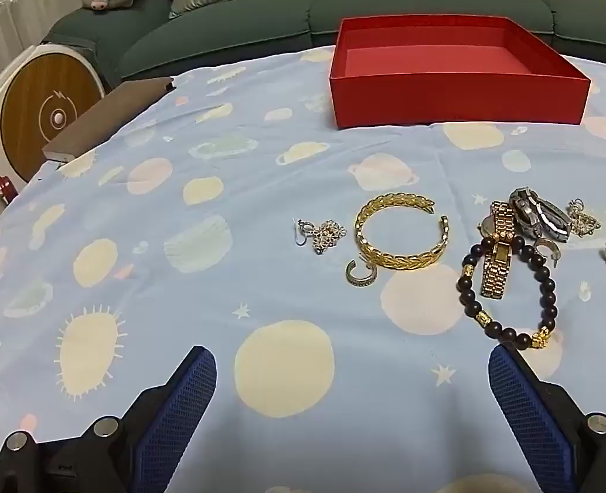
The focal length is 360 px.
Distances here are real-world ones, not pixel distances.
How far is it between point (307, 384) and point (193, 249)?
12.7 centimetres

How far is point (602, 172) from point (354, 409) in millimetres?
259

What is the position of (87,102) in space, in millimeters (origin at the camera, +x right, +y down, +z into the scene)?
(-762, -489, 1028)

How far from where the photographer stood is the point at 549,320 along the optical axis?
5.87 inches

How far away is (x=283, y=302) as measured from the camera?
199mm

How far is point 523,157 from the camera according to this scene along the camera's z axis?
0.786 feet

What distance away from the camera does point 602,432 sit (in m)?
0.053

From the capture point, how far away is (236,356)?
182 mm

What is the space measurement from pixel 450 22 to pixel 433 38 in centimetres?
3.6

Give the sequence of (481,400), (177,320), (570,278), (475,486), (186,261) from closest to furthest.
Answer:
1. (475,486)
2. (481,400)
3. (570,278)
4. (177,320)
5. (186,261)

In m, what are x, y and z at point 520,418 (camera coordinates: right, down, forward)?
(0.059, 0.048, 0.079)

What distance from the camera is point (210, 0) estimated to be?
1155 mm

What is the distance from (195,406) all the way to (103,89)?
1364mm

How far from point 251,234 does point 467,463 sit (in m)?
0.186

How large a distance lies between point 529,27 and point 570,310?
0.977 meters

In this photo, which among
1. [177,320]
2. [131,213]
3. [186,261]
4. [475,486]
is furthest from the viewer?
[131,213]

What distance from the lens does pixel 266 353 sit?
0.592ft

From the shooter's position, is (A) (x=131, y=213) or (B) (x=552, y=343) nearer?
(B) (x=552, y=343)

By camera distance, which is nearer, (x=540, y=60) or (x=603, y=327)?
(x=603, y=327)

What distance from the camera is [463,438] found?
0.128 m

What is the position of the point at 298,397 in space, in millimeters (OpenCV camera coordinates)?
(-4, 70, 161)

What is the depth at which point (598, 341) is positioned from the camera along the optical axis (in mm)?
135
